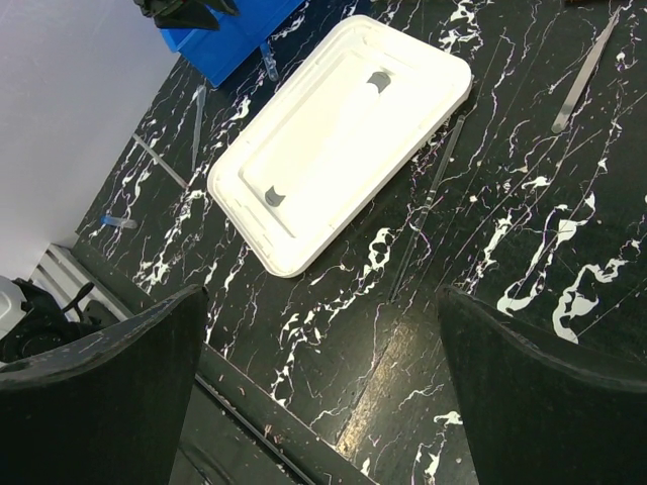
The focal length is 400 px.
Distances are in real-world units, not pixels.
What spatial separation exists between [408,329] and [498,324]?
25.6 cm

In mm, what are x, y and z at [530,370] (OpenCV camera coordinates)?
(43, 26, 82)

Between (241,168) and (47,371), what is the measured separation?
1.517ft

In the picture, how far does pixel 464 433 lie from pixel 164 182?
1.708 ft

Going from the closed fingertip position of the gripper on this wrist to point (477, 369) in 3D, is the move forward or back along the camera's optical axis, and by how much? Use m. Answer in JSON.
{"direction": "back", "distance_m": 0.039}

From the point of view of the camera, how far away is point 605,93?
1.104 feet

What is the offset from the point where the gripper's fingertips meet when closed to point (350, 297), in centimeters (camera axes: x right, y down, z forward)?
(2.4, 3.0, 23.9)

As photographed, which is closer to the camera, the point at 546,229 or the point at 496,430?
the point at 496,430

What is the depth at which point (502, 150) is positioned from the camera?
0.36 m

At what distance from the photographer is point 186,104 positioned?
0.64 meters

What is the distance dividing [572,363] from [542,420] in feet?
0.04

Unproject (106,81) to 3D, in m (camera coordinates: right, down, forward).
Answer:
(-0.377, -0.283, 0.669)

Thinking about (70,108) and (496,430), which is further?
(70,108)

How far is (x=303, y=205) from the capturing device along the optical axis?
0.45 metres

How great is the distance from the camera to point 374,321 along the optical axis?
0.37m

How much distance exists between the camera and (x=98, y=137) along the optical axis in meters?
0.69

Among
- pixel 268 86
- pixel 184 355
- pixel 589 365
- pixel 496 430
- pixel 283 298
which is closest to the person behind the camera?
pixel 589 365

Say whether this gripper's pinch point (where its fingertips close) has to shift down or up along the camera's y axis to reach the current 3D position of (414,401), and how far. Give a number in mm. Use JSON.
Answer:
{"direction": "down", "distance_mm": 109}

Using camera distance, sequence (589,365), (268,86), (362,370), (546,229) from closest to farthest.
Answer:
1. (589,365)
2. (546,229)
3. (362,370)
4. (268,86)

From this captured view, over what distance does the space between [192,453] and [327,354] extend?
184 millimetres

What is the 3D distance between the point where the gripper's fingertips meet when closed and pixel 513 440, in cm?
7.8

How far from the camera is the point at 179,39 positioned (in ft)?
1.93

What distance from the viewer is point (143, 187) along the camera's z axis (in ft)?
2.04

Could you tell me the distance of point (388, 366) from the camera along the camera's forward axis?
348 mm

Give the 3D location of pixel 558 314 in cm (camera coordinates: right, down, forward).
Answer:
(17.6, 5.2, 29.9)

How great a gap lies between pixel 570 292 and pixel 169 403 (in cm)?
29.8

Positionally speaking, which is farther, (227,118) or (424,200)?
(227,118)
